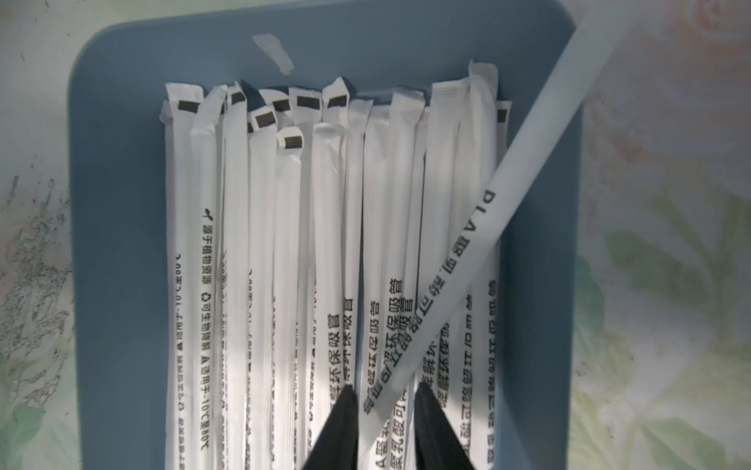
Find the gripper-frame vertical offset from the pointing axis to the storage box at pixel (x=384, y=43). It's 10.7 cm up in the gripper's frame.
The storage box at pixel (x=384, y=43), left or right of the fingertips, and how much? 0.2 cm to the right.
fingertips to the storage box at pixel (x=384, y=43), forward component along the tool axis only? 6.4 cm ahead.
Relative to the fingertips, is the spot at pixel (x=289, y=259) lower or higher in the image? The spot at pixel (x=289, y=259) is higher in the image.
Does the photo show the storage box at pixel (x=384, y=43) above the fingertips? Yes.
